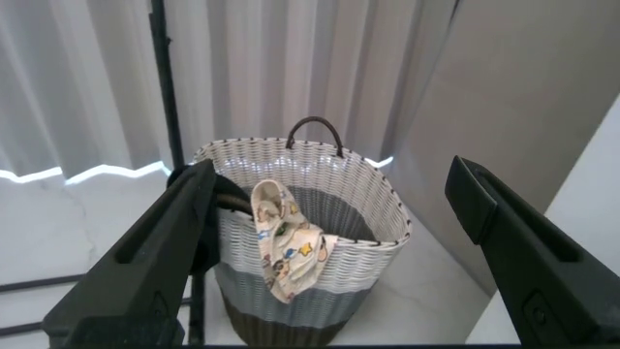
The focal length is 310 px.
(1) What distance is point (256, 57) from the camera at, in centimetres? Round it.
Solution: 124 centimetres.
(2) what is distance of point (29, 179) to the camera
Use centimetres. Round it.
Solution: 126 centimetres.
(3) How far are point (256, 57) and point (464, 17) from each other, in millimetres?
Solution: 817 millimetres.
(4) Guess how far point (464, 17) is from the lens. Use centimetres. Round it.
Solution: 117 centimetres.
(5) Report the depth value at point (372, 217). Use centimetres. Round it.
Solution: 76 centimetres.
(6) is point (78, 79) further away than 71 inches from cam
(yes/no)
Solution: No.
